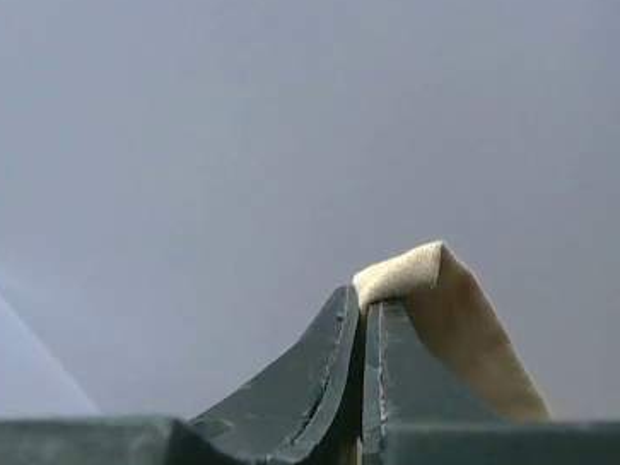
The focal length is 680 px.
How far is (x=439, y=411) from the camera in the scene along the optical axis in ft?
0.26

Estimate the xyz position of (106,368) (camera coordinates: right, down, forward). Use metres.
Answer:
(-0.331, 0.223, 1.164)

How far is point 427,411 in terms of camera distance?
0.257ft

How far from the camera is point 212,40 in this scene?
0.88m

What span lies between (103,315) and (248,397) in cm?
108.7

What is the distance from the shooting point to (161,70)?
3.028 ft

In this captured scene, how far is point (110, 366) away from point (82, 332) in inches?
2.81

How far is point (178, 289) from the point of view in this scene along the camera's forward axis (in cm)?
105.2

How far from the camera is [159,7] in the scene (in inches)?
35.05

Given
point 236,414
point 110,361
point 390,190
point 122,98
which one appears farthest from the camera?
point 110,361

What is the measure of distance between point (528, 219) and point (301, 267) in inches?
12.75

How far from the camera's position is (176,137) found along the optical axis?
95.4 cm

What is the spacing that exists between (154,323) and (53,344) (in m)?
0.21

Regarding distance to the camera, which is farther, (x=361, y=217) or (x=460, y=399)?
(x=361, y=217)

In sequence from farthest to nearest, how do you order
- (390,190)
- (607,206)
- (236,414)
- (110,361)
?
(110,361) → (390,190) → (607,206) → (236,414)

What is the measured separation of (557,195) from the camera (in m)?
0.81

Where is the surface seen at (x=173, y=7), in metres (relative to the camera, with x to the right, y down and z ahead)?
(-0.174, -0.289, 0.884)

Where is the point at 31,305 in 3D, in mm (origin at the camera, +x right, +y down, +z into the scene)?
(-450, 118, 1163)

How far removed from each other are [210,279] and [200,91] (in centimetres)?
27.9

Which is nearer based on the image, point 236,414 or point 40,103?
point 236,414

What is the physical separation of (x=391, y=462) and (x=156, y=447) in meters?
0.01

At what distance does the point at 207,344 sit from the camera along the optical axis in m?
1.07
